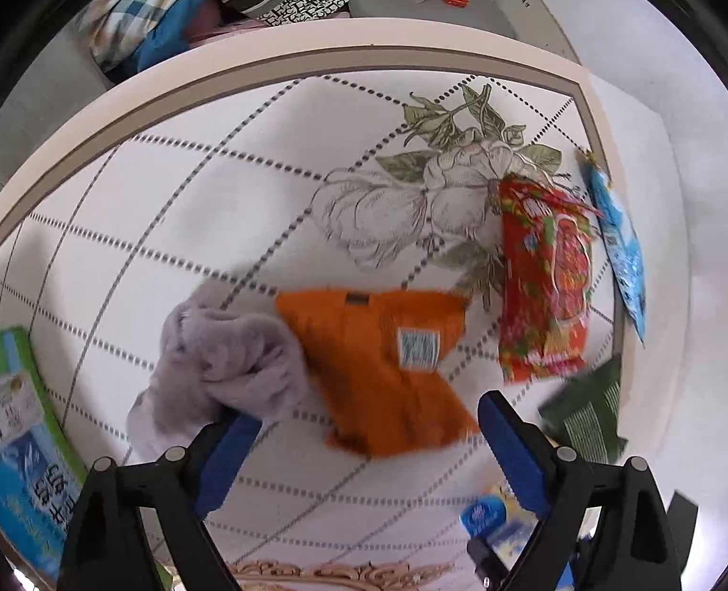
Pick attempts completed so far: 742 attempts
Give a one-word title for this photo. Tabletop
Which has the larger distance to the camera, the spot at pixel (559, 121) or the orange packet at (380, 368)? the spot at pixel (559, 121)
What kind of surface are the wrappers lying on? A light, patterned tabletop
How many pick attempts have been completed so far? So far, 742 pick attempts have been completed.
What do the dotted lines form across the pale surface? The dotted lines cross each other to form a diamond-shaped grid.
